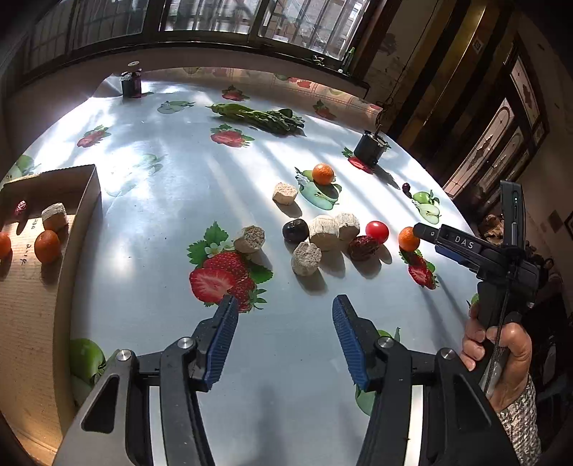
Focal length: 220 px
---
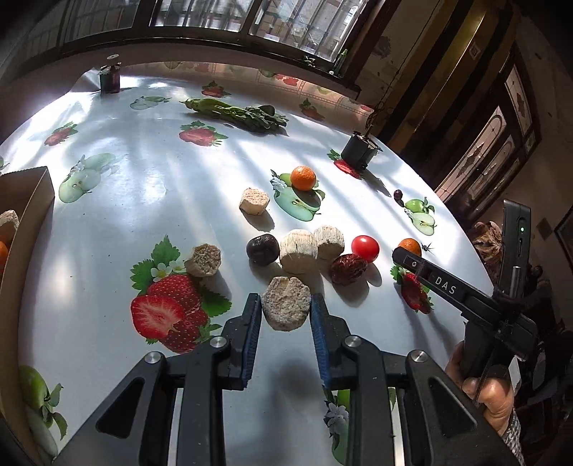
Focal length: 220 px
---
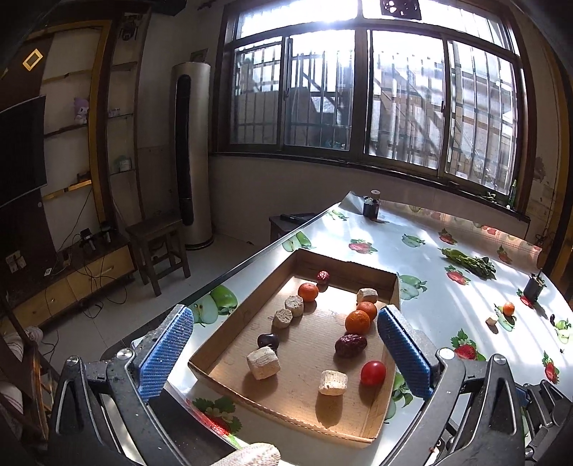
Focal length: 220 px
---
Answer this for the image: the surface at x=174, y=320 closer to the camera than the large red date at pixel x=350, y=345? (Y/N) Y.
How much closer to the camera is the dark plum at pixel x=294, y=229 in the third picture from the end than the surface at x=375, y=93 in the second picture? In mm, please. 893
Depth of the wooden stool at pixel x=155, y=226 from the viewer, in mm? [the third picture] 1311
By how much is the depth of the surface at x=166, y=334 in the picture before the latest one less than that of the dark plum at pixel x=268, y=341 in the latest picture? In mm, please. 124
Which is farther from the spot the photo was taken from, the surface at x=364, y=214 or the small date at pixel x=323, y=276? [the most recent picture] surface at x=364, y=214
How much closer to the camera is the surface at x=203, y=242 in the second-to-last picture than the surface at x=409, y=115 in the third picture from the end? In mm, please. 908
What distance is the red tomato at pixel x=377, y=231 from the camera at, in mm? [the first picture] 258
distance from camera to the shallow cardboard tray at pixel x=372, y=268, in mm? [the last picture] 376
